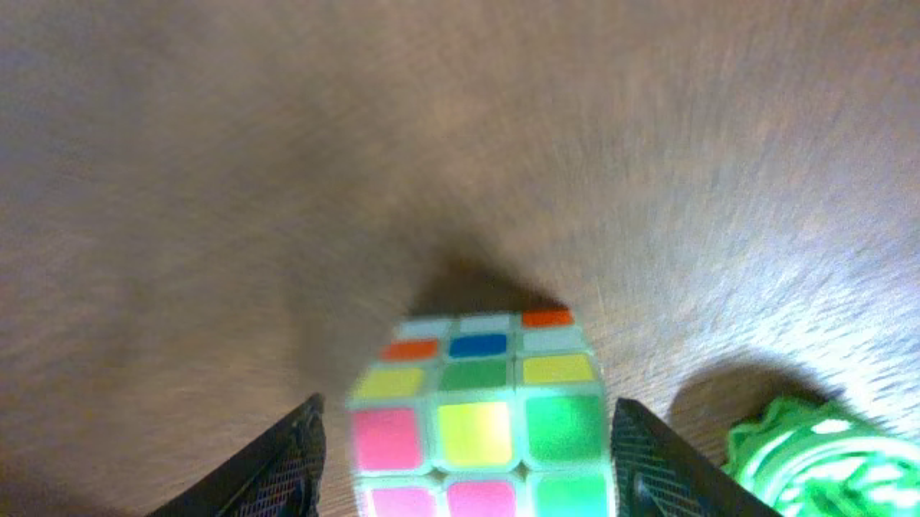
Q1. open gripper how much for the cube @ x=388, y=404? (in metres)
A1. 0.017 meters

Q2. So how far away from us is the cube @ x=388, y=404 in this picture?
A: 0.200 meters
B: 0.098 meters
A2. B

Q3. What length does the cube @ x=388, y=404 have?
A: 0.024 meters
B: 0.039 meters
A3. A

